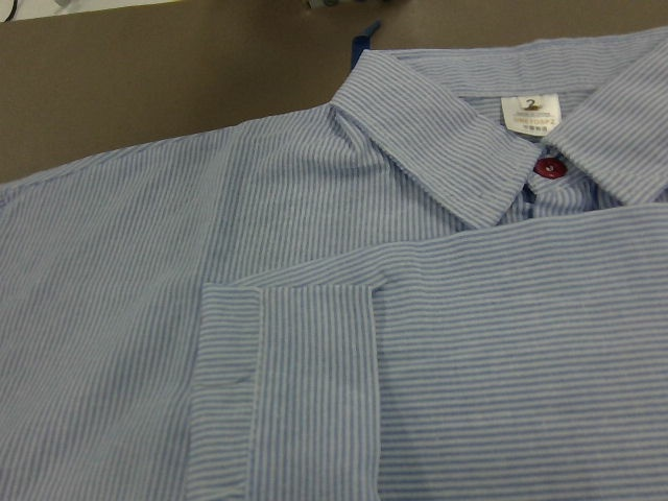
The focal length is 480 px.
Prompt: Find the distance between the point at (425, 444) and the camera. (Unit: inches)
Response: Approximately 6.3 inches

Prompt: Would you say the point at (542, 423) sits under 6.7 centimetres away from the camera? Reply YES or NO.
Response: NO

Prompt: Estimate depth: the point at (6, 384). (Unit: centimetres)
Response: Approximately 19.9 centimetres

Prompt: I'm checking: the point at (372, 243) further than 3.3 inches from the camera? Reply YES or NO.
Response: YES

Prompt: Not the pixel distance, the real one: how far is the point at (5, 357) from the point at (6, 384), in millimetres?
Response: Approximately 13 millimetres

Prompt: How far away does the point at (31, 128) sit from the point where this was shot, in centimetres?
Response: Approximately 28.0 centimetres

